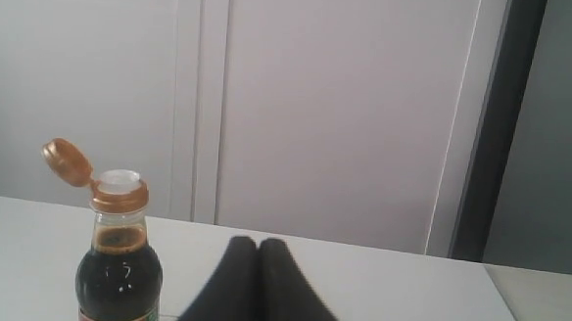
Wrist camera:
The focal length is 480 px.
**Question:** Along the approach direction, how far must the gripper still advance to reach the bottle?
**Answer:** 19.9 cm

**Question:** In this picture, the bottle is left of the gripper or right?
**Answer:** Left

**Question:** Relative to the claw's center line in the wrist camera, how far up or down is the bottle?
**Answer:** Down: 16.2 cm

